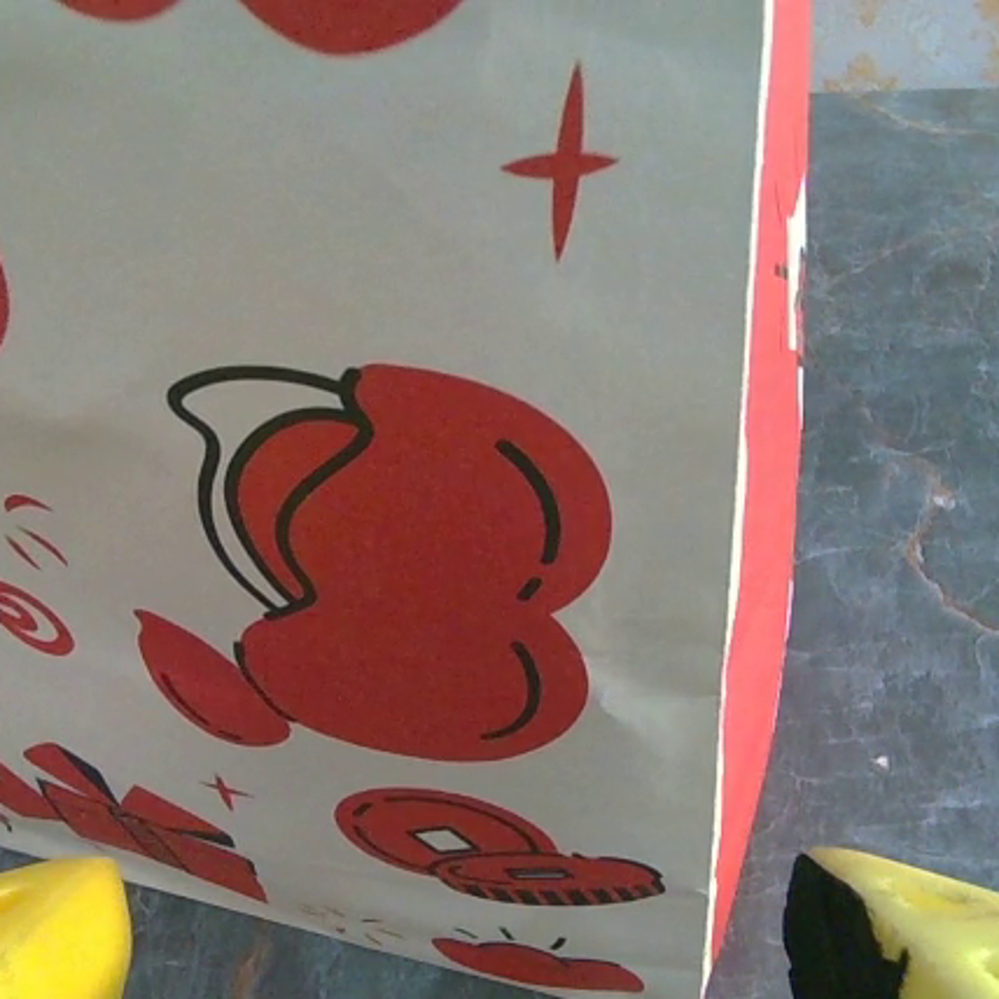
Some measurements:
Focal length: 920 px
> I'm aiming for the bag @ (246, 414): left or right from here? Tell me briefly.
left
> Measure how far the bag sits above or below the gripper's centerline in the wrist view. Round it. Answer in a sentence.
Nudge it 4 cm up.
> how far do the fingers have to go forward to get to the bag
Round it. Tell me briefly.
Estimated 2 cm.
